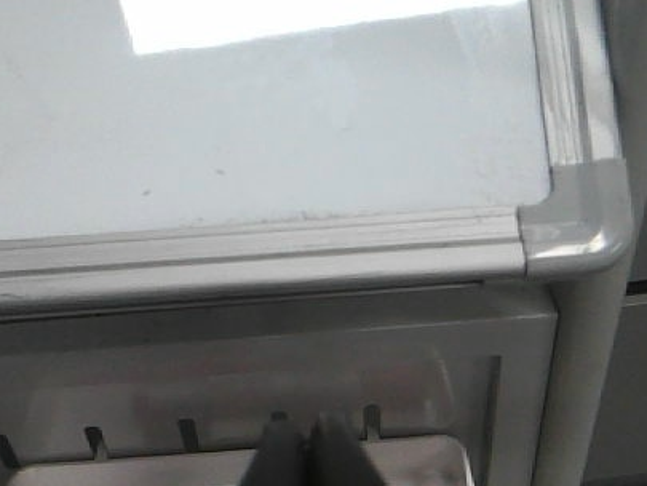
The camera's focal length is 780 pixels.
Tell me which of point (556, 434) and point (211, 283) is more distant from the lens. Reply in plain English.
Point (556, 434), it's more distant.
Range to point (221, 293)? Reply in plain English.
Around 22.2 centimeters.
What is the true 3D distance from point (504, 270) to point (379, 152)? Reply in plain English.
About 5.0 centimeters.
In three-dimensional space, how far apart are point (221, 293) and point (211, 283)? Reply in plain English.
Roughly 0.4 centimeters in a straight line.
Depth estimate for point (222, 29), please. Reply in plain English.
That's 23.9 centimeters.
